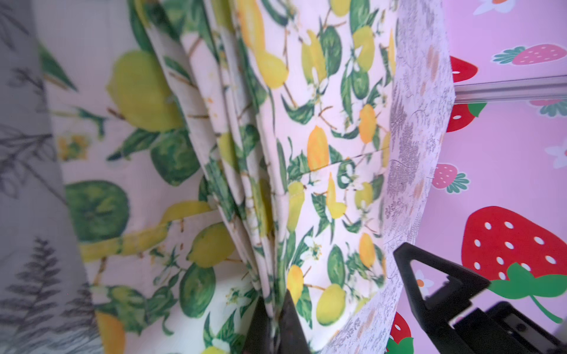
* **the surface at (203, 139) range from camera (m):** 0.069
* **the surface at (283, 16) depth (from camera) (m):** 0.084
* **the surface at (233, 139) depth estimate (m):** 0.073
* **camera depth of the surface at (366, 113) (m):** 0.162
